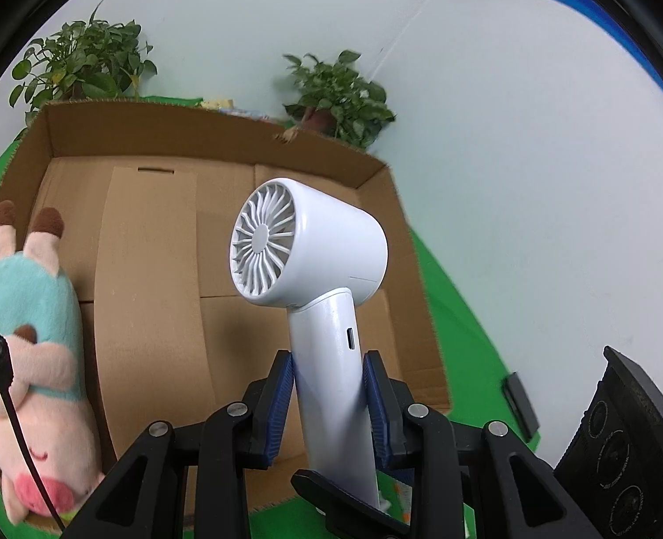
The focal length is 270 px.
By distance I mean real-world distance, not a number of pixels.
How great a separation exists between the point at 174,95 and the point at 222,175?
0.84 m

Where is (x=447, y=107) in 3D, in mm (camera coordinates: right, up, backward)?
(365, 517, -690)

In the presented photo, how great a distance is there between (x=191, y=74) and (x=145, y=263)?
0.98 metres

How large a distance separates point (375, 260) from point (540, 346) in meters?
0.66

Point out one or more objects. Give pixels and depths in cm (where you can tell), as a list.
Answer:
- box [153,246]: 16.9 cm
- plush [35,334]
- fan [311,250]: 9.7 cm

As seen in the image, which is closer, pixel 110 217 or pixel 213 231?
pixel 110 217

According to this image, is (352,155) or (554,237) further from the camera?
(554,237)

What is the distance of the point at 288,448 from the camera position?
211mm

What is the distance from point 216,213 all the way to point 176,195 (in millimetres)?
84

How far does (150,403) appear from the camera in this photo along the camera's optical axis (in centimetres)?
13.2

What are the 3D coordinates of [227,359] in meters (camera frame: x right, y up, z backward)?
(-0.096, -0.081, -0.227)

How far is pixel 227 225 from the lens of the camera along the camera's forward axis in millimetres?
282

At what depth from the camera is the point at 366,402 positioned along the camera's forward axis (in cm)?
10.3

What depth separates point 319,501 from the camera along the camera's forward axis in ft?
0.28

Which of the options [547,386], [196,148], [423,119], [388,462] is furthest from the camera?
[423,119]

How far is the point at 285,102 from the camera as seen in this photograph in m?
0.96

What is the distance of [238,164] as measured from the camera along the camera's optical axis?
1.033 ft

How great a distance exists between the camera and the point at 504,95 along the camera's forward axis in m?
0.53
